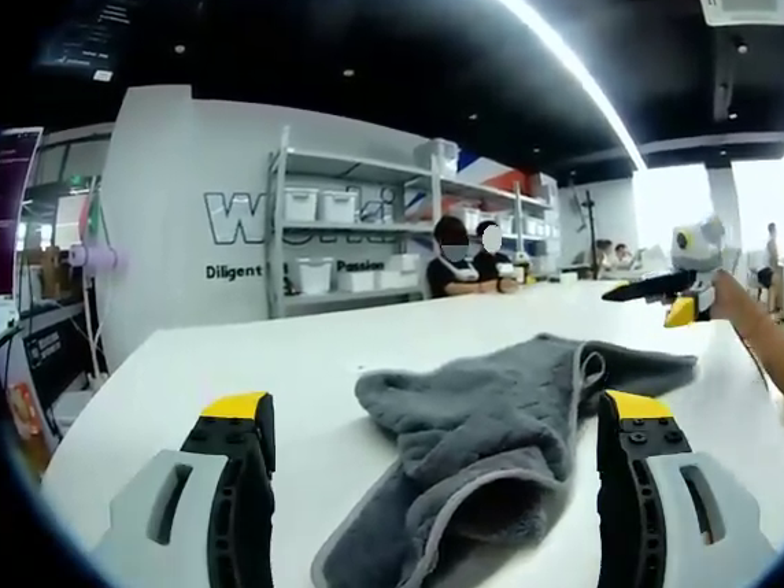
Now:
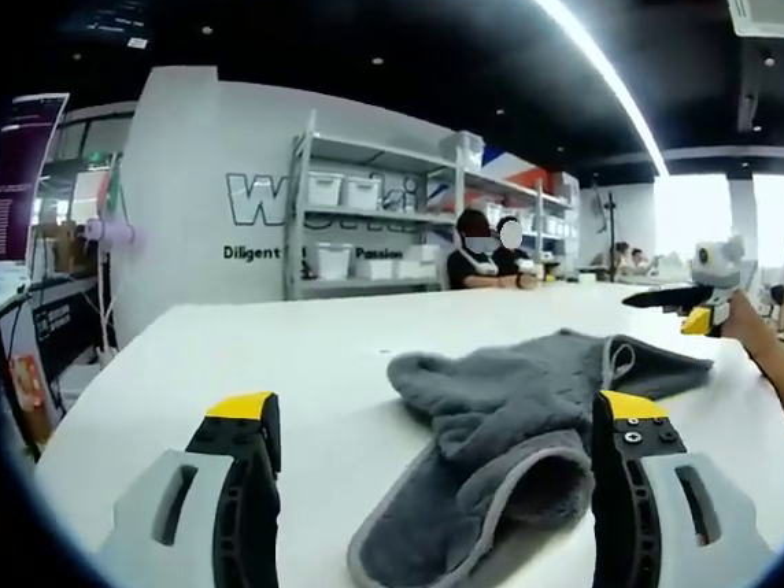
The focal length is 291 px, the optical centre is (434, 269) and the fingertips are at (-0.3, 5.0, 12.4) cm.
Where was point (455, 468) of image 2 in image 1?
[416, 485]
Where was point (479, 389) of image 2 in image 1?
[445, 405]
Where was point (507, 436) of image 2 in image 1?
[462, 456]
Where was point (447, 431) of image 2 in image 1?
[410, 448]
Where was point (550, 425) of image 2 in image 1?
[507, 443]
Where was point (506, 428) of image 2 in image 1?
[462, 447]
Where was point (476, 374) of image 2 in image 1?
[447, 388]
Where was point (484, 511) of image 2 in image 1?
[426, 533]
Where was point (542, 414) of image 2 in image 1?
[499, 432]
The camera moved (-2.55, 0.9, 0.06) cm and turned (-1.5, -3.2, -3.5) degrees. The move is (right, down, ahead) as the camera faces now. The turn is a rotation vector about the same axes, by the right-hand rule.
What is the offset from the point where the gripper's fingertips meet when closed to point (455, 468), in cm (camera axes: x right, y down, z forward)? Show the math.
Match in image 1: (416, 485)
Lens distortion: too large to triangulate
Depth ≈ 16.9 cm
Right of the camera ≈ 1.5 cm
Down from the camera ≈ 13.9 cm
Offset = (right, down, depth) - fingertips = (1.5, 13.9, 16.9) - (-0.3, 5.0, 12.4) = (1.8, 8.9, 4.5) cm
If I closed now, would that point be between the fingertips? no
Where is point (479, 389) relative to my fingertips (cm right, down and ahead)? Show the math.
Match in image 1: (445, 405)
Lens distortion: too large to triangulate
Depth ≈ 24.2 cm
Right of the camera ≈ 4.0 cm
Down from the camera ≈ 10.8 cm
Offset = (right, down, depth) - fingertips = (4.0, 10.8, 24.2) - (-0.3, 5.0, 12.4) = (4.3, 5.8, 11.8) cm
If I closed now, would that point be between the fingertips? no
